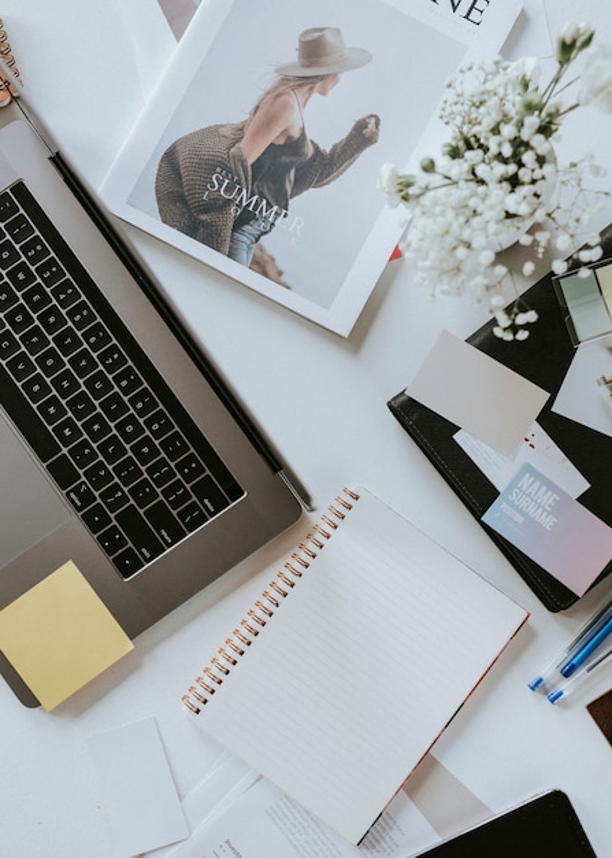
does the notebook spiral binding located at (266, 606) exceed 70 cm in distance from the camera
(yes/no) Yes
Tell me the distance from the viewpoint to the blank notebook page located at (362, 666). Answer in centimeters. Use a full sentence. The blank notebook page located at (362, 666) lies at roughly 92.9 cm from the camera.
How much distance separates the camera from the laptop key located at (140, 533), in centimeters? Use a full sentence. The laptop key located at (140, 533) is at a depth of 92.0 cm.
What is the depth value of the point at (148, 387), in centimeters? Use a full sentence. The distance between the lens and the point at (148, 387) is 92.2 cm.
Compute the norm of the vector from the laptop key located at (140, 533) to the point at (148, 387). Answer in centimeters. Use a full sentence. The straight-line distance between the laptop key located at (140, 533) and the point at (148, 387) is 10.6 cm.
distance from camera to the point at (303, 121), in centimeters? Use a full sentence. The depth of the point at (303, 121) is 93.2 cm.
